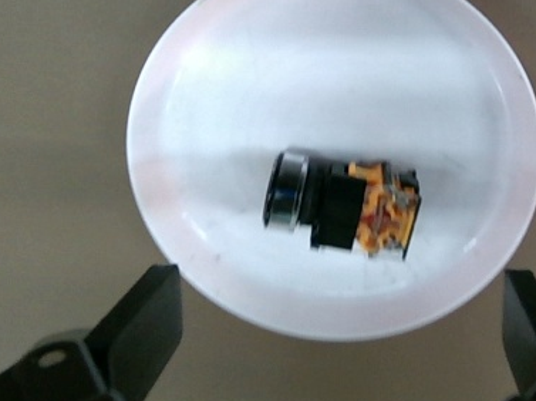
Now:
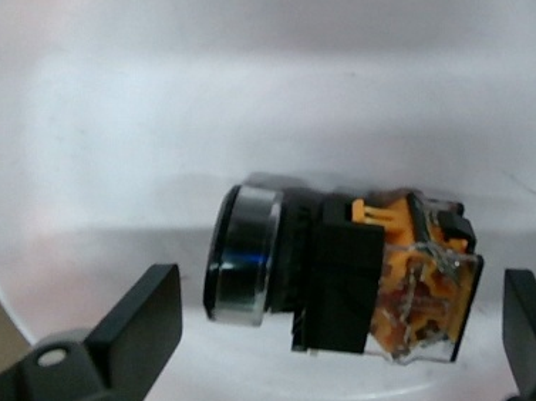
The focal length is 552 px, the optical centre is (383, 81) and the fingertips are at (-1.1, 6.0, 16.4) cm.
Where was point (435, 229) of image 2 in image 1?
[396, 181]
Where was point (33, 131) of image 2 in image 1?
[164, 116]
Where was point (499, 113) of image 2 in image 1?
[437, 115]
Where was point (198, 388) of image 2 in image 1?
[250, 275]
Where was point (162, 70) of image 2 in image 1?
[241, 84]
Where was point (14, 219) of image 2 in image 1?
[151, 165]
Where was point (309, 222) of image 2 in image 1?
[323, 175]
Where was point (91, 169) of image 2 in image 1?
[194, 139]
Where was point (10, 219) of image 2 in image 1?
[149, 165]
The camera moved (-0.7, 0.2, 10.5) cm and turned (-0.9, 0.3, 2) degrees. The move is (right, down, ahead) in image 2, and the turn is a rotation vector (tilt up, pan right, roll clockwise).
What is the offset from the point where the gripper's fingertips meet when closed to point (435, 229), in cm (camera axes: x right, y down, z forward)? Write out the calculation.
Same point in image 1: (396, 181)
Lens distortion: small
With the camera's turn undone = (396, 181) rotated by (0.9, -0.3, -2) degrees = (396, 172)
Disparity in y = 172 - 229 = -57 px
Pixels from centre = 172 - 81 = 91 px
Depth = (focal length × move down - pixels from centre × move ahead) / disparity = (552 × 0.2 - 91 × 10.5) / (-57) = (110.4 - 955.5) / (-57) = -845.1 / (-57) = 14.8 cm
Right of the camera = (x - centre x) × depth / focal length = (435 - 383) × 14.8 / 552 = 1.4 cm
Down from the camera = (y - centre y) × depth / focal length = (229 - 81) × 14.8 / 552 = 4.0 cm
Offset = (right, down, depth) - fingertips = (1.4, 4.0, 14.8) - (-1.1, 6.0, 16.4) = (2.5, -2.0, -1.6) cm
If I closed now, would that point be between the fingertips? no
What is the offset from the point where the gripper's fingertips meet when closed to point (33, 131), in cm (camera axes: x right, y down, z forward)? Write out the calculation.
Same point in image 1: (164, 116)
Lens distortion: small
With the camera's turn undone = (164, 116) rotated by (0.9, -0.3, -2) degrees = (162, 115)
Disparity in x = 162 - 33 = 129 px
Pixels from centre = 162 - 383 = -221 px
Depth = (focal length × move right - pixels from centre × move ahead) / disparity = (552 × (-0.7) - (-221) × 10.5) / 129 = (-386.4 - (-2320.5)) / 129 = 1934.1 / 129 = 15.0 cm
Right of the camera = (x - centre x) × depth / focal length = (33 - 383) × 15.0 / 552 = -9.5 cm
Down from the camera = (y - centre y) × depth / focal length = (131 - 81) × 15.0 / 552 = 1.4 cm
Offset = (right, down, depth) - fingertips = (-9.5, 1.4, 15.0) - (-1.1, 6.0, 16.4) = (-8.4, -4.6, -1.4) cm
If I closed now, would that point be between the fingertips? no
